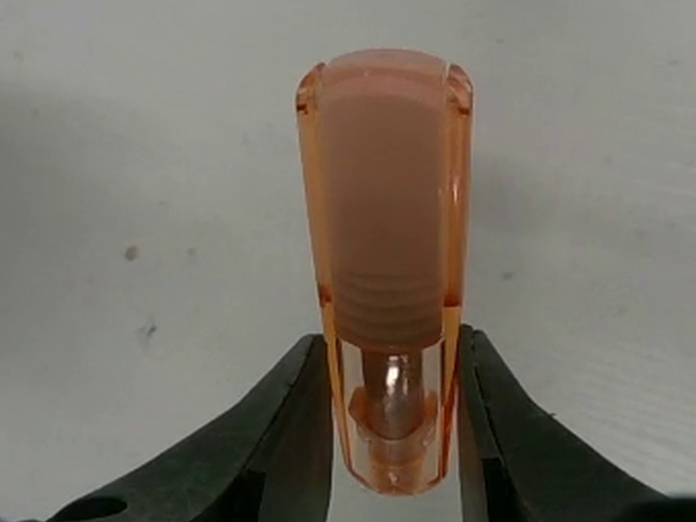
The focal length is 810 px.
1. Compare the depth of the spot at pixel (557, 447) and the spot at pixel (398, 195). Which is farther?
spot at pixel (398, 195)
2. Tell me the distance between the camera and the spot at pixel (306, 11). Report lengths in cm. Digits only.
23.6
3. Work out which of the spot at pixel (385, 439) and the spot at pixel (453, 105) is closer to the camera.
spot at pixel (453, 105)
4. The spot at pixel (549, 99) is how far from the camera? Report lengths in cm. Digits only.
21.1
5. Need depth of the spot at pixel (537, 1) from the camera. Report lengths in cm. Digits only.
20.7
